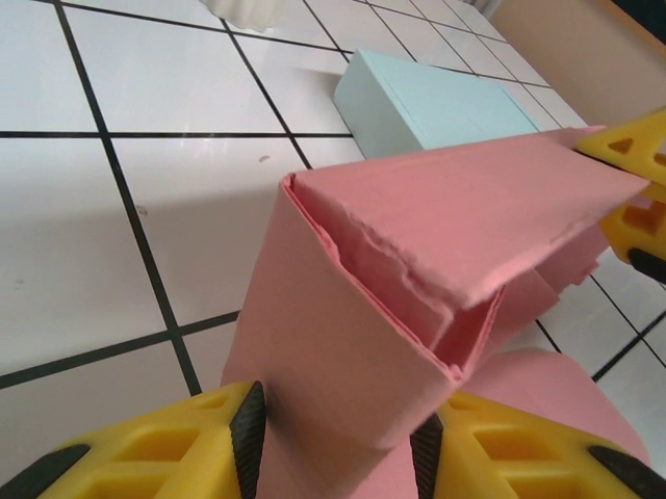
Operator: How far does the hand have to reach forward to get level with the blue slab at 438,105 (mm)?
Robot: 205 mm
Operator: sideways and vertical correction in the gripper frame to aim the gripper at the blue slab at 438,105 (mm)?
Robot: 65 mm right, 40 mm up
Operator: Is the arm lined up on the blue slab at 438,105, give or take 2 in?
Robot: Nope
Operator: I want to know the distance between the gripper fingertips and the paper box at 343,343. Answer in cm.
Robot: 3.4 cm
